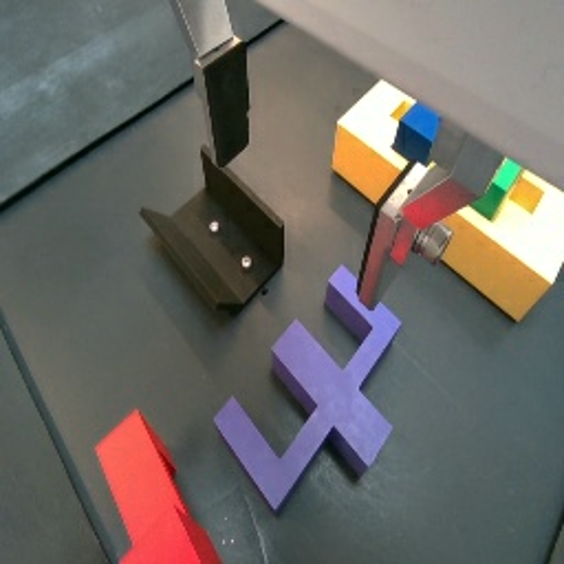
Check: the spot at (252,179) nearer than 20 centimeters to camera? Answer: No.
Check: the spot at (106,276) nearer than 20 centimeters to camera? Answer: No.
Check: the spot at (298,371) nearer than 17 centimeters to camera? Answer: No.
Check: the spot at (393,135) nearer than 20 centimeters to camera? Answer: No.
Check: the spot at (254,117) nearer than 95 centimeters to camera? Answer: Yes.
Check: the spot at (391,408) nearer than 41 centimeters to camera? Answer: Yes.
